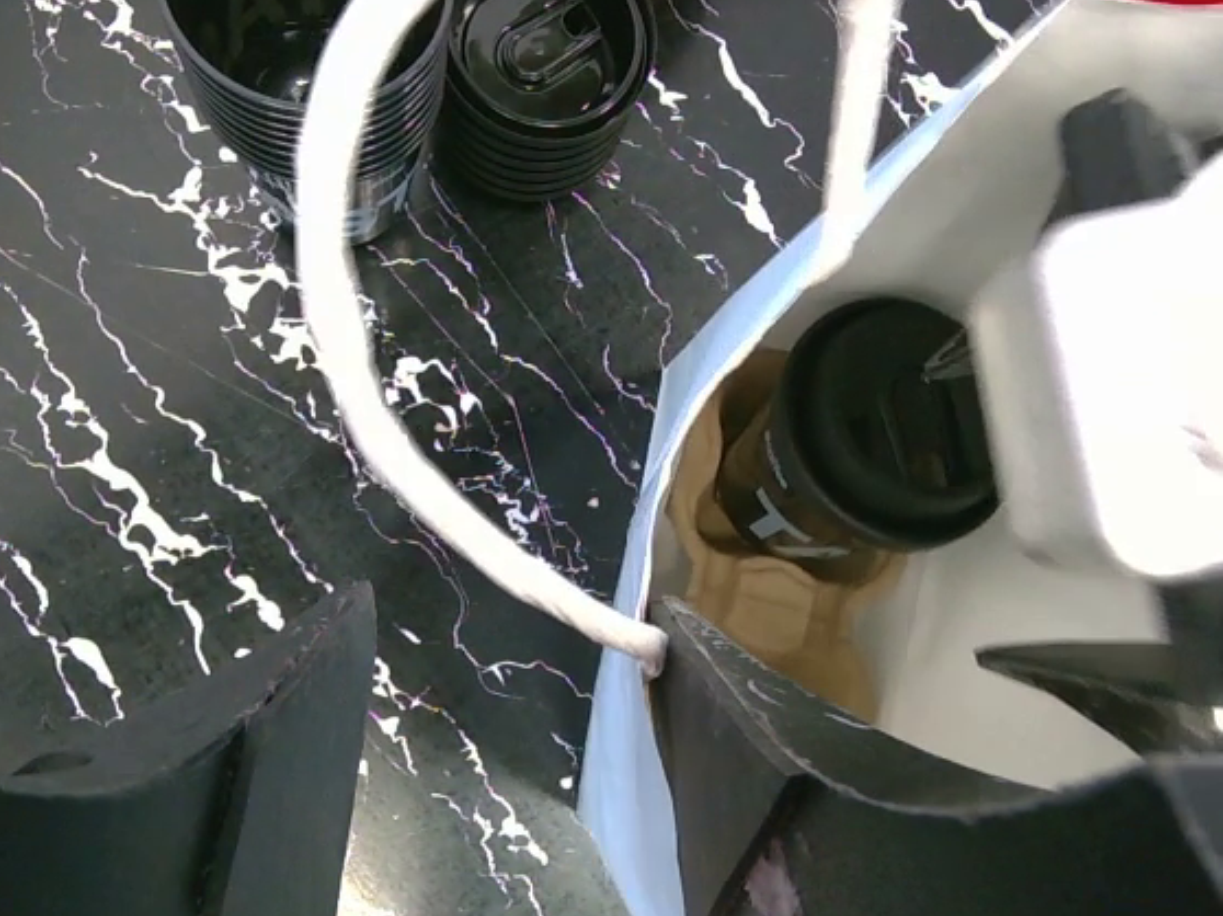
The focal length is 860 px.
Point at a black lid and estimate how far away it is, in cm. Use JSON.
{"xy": [879, 395], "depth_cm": 28.3}
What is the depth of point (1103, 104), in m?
0.144
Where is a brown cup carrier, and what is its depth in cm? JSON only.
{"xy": [787, 616], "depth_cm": 35.8}
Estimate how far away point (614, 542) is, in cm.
39.6
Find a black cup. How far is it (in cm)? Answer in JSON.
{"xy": [250, 29], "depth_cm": 31.5}
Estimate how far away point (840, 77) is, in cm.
44.0
